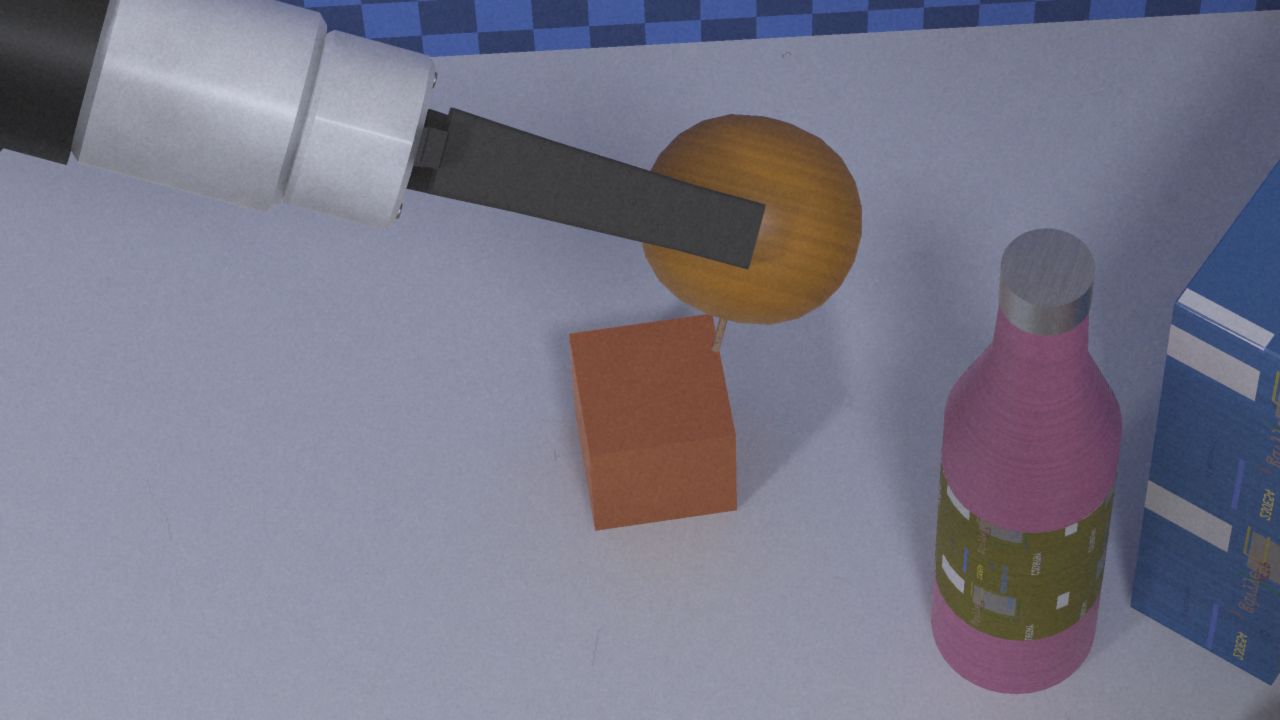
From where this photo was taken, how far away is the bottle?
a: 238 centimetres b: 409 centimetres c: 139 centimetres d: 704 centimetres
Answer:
c: 139 centimetres
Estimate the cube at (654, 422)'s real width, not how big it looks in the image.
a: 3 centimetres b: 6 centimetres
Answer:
b: 6 centimetres
